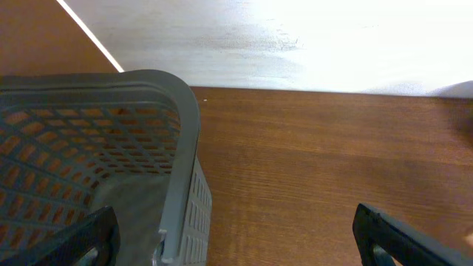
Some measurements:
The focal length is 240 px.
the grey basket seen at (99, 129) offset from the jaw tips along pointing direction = 9.7 in
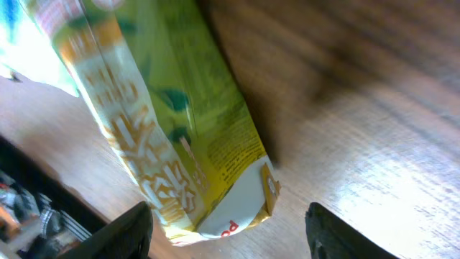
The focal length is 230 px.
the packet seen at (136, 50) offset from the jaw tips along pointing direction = 0.6 in
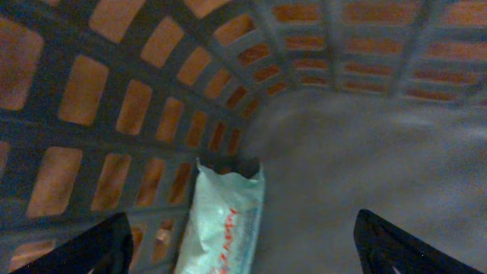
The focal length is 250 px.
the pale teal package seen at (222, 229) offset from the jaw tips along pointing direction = 1.9 in
